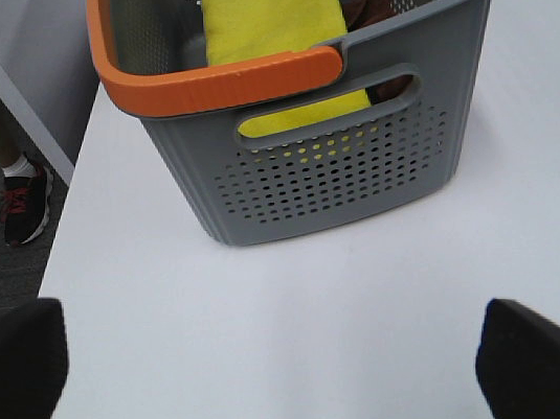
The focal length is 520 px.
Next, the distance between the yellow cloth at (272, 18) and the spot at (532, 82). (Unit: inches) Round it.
approx 10 in
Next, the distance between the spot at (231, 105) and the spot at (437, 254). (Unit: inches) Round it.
approx 8 in
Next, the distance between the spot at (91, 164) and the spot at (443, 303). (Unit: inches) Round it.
approx 15 in
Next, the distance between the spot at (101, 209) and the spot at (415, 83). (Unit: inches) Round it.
approx 13 in
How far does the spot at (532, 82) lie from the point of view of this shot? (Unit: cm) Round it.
Depth: 47 cm.
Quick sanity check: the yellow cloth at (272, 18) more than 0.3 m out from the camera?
yep
